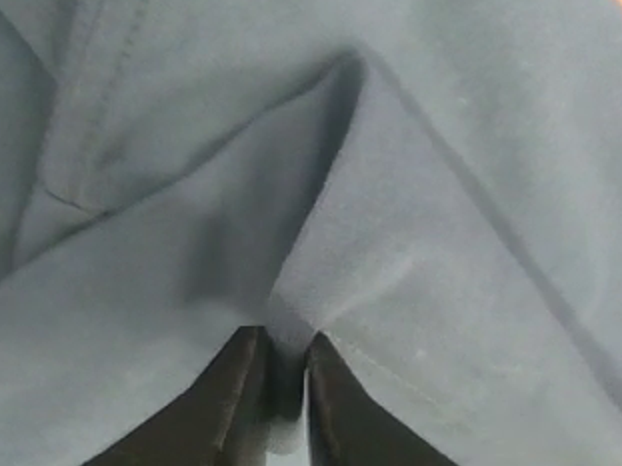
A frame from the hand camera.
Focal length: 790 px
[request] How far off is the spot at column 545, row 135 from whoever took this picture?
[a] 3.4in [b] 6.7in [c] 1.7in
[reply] b
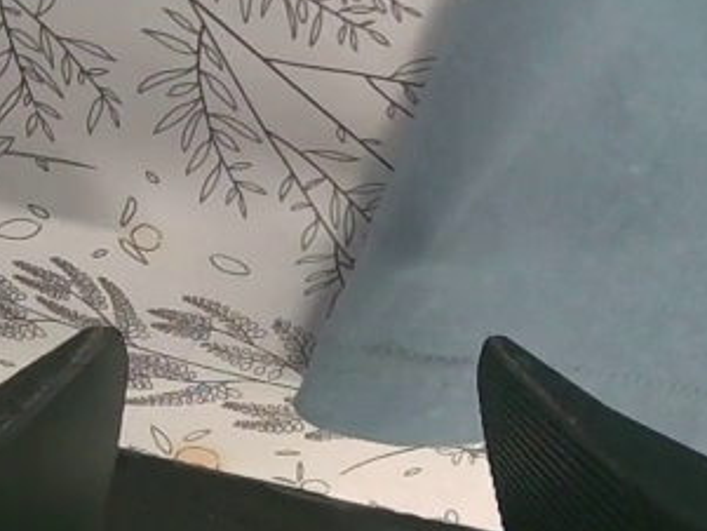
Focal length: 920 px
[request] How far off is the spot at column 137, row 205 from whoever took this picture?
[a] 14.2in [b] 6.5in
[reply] b
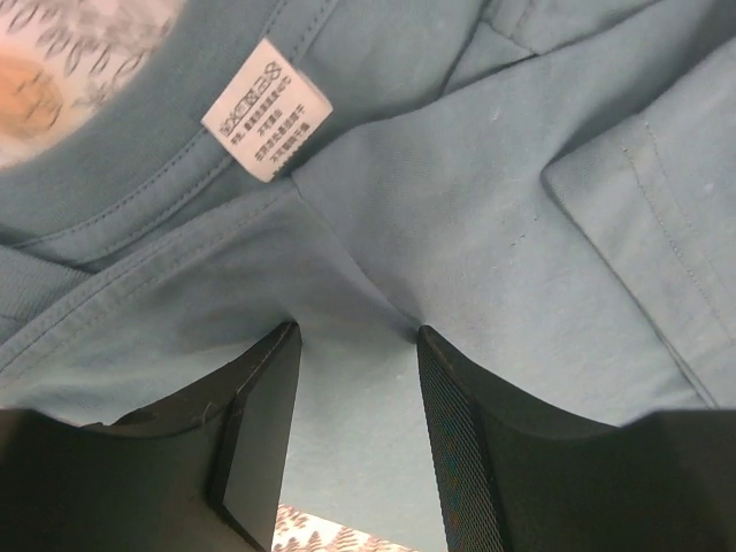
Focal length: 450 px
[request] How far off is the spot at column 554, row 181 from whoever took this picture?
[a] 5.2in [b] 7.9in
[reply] a
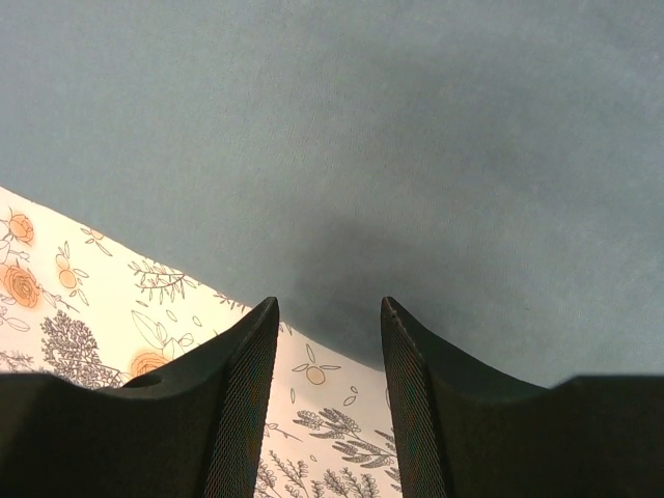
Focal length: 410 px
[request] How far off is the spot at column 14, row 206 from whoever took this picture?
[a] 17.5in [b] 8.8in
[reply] b
